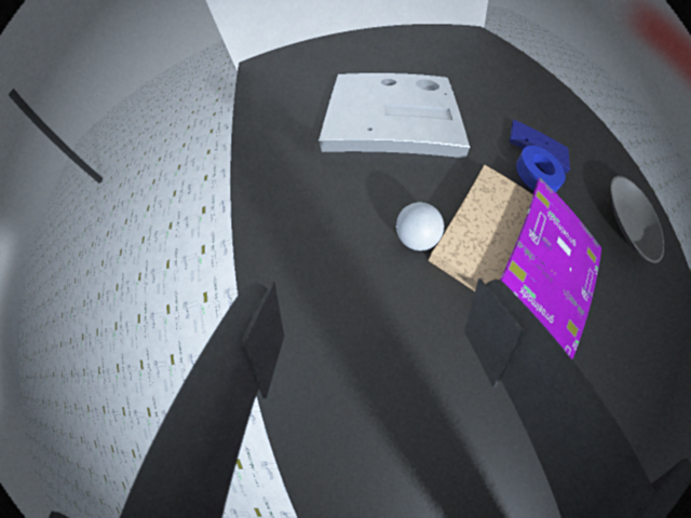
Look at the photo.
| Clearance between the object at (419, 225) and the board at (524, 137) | 178 millimeters |
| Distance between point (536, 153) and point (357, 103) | 228 millimeters |
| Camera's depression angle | 67° |
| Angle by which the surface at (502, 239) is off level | 0° |
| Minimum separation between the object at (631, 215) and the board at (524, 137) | 67 millimeters |
